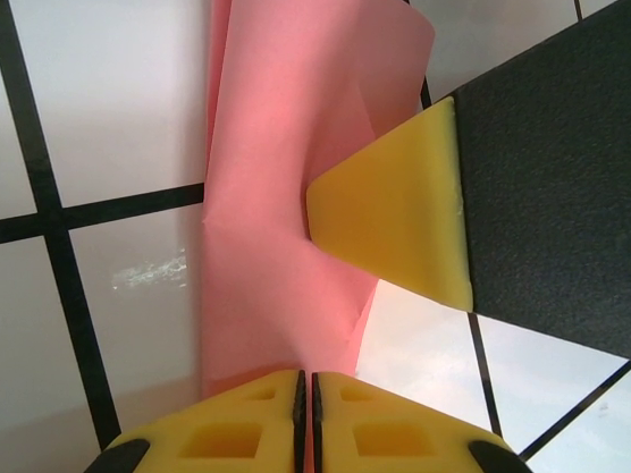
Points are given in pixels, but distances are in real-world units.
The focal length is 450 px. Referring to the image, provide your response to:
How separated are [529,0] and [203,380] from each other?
168 mm

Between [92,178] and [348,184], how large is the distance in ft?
0.158

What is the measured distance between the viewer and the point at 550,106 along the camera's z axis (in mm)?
62

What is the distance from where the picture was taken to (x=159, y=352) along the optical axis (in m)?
0.085

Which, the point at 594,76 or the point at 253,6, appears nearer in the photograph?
the point at 594,76

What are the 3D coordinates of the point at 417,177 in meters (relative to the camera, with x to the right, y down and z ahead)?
(0.017, -0.010, 0.076)

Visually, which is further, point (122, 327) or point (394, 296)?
point (394, 296)

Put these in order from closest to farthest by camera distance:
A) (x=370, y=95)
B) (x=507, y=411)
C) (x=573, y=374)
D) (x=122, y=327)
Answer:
(x=122, y=327) < (x=370, y=95) < (x=507, y=411) < (x=573, y=374)

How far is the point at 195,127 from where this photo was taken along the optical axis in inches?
3.61

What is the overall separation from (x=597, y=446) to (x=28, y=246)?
19.3 centimetres

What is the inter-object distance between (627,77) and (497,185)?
0.82 inches

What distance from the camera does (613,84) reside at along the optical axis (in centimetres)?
6.0

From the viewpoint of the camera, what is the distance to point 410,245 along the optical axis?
0.258 ft

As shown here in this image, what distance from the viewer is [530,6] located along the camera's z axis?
0.162 metres

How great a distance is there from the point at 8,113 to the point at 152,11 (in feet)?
0.112

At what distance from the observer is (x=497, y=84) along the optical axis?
0.067 metres

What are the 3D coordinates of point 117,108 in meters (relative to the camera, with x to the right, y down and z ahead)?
(-0.038, -0.024, 0.084)

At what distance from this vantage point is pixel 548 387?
0.153m

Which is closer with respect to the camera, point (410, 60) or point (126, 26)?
point (126, 26)

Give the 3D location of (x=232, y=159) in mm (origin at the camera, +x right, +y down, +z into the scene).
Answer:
(-17, -16, 92)

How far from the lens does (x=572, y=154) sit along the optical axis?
6.1 cm

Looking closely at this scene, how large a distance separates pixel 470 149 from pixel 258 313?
53 millimetres

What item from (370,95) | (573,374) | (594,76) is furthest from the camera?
(573,374)
